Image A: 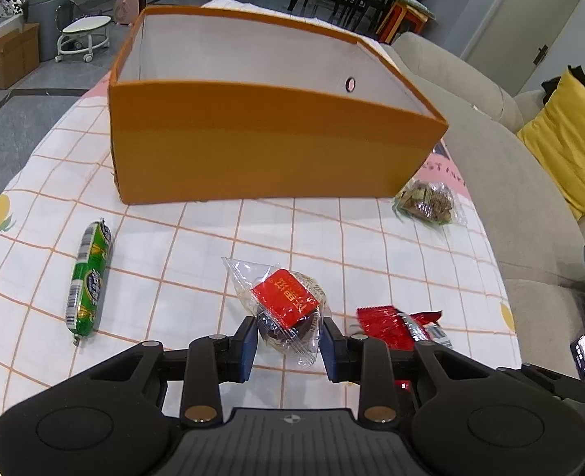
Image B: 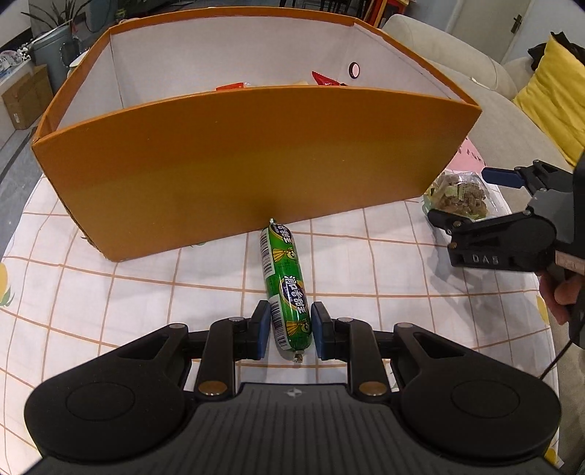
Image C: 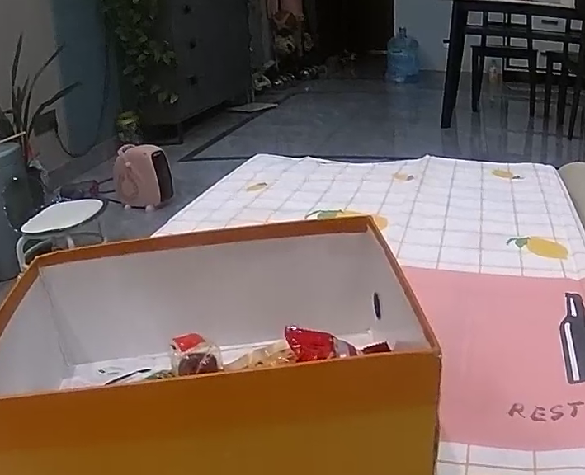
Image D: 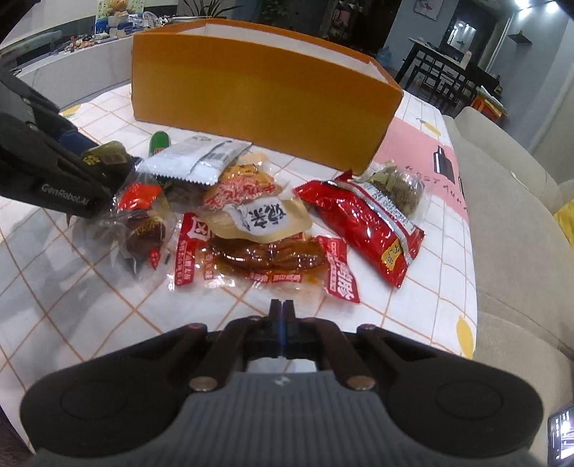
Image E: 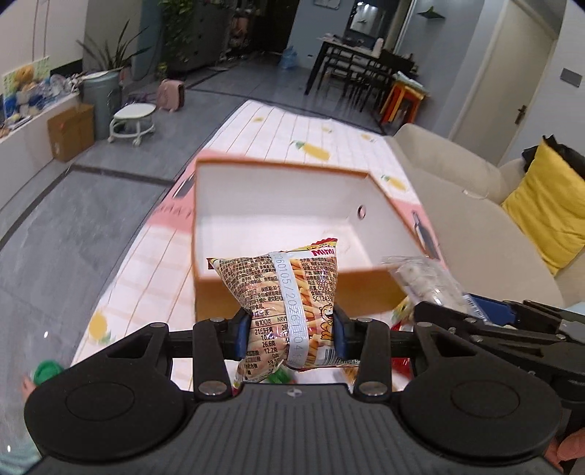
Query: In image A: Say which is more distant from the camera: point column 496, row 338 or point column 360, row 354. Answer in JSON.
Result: {"value": "point column 496, row 338"}
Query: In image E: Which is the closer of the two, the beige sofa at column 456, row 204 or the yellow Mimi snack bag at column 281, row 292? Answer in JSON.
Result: {"value": "yellow Mimi snack bag"}
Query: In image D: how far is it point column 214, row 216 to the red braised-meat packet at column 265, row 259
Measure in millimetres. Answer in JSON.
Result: {"value_mm": 46}
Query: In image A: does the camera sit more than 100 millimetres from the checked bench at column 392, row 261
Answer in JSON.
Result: {"value": true}
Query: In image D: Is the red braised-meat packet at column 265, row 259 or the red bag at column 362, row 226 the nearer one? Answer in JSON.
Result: {"value": "red braised-meat packet"}
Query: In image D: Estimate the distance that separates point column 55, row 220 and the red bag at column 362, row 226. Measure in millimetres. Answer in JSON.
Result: {"value_mm": 265}
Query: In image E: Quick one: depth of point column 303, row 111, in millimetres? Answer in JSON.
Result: {"value_mm": 2433}
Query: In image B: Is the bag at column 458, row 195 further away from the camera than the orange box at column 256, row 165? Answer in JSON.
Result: {"value": true}
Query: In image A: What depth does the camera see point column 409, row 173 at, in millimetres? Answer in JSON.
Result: {"value_mm": 315}
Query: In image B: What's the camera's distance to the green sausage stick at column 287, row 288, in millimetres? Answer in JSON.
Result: {"value_mm": 153}
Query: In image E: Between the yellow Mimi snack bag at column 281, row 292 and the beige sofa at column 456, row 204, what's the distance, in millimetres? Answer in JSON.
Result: {"value_mm": 853}
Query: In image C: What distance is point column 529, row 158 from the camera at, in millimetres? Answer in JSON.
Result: {"value_mm": 2786}
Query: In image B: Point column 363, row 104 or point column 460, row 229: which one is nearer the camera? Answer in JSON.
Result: {"value": "point column 363, row 104"}
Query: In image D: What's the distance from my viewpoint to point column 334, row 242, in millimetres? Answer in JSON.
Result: {"value_mm": 212}
